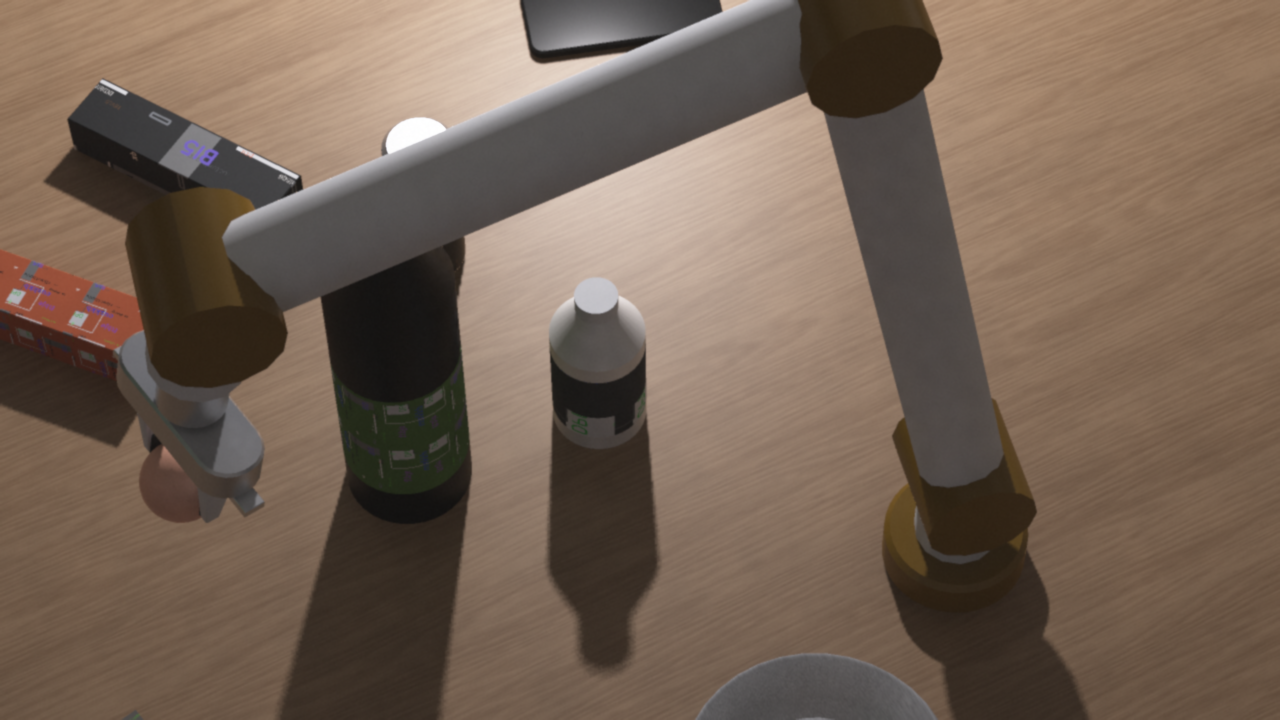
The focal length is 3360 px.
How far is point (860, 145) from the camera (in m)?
1.858
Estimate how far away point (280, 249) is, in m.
1.808
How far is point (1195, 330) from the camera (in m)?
2.425
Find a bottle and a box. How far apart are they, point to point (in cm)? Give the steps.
Bottle: pixel (598, 366), depth ≈ 228.9 cm
Box: pixel (171, 149), depth ≈ 247.5 cm
Offset in the image plane ≈ 35.5 cm
Depth offset = 247.5 - 228.9 = 18.6 cm
Distance = √(offset in the image plane² + depth offset²) = √(35.5² + 18.6²) = 40.1 cm
